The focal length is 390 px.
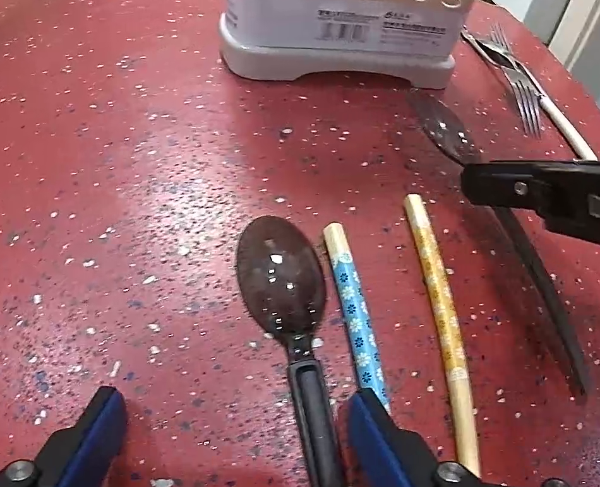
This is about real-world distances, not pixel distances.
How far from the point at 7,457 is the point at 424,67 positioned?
281 mm

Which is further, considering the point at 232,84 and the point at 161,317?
the point at 232,84

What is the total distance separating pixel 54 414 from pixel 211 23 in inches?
10.96

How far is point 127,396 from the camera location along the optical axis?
11.0cm

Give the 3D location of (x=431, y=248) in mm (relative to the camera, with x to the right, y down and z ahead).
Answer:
(53, 1, 151)

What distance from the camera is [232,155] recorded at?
0.176m

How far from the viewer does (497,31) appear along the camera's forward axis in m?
0.332

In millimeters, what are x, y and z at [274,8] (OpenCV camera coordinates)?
(-8, -118, 170)

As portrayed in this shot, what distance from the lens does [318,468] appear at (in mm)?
102

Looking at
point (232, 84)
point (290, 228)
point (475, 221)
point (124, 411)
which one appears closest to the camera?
point (124, 411)

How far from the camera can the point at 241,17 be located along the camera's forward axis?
17.4cm

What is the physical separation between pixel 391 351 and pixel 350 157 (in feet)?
0.316

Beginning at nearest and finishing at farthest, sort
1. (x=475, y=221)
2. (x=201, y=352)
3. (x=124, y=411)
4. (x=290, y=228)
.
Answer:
1. (x=124, y=411)
2. (x=201, y=352)
3. (x=290, y=228)
4. (x=475, y=221)

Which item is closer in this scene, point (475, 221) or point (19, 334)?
point (19, 334)

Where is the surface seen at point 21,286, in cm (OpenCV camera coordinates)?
(-10.9, 1.4, 12.4)

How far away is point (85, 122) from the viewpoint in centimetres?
18.0

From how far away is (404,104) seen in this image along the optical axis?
0.736 ft

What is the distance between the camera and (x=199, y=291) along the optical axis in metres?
0.136

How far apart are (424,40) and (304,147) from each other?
0.340 feet

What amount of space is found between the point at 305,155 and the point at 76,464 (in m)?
0.157

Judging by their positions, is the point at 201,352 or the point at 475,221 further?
the point at 475,221

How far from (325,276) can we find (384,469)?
0.079m

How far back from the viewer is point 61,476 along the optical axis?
2.38 inches
